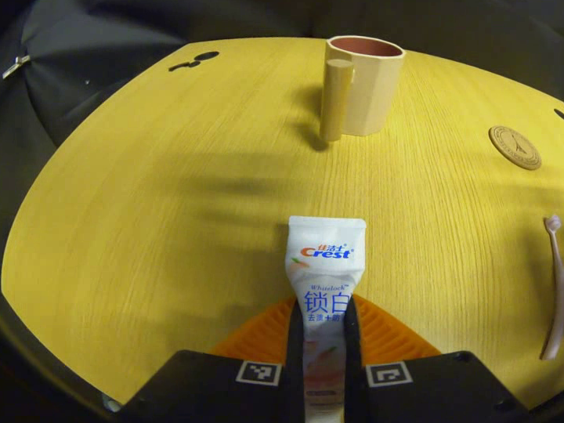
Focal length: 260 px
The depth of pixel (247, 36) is 45.9 centimetres.
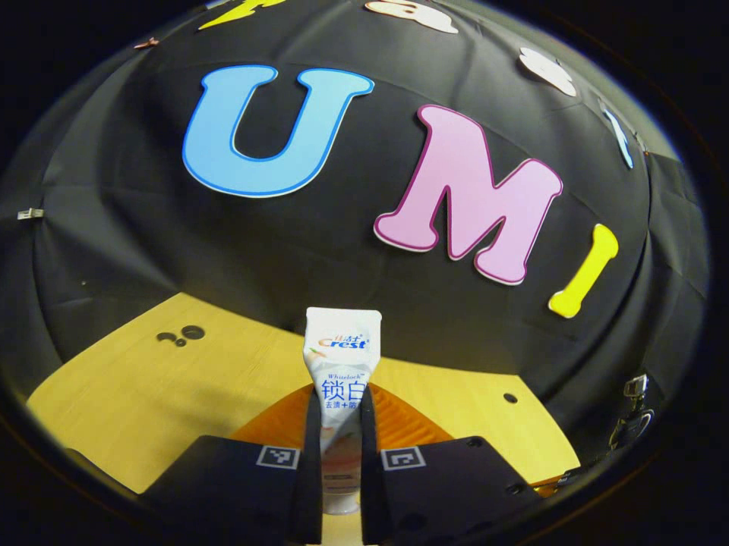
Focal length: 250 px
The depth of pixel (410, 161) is 35.9 centimetres.
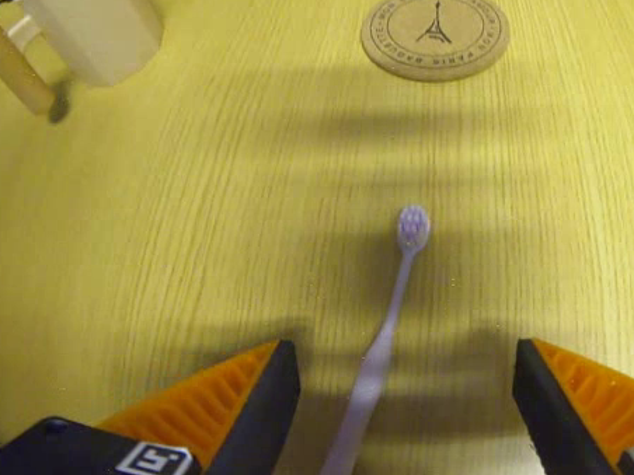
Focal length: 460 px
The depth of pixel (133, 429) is 10.3 centimetres.
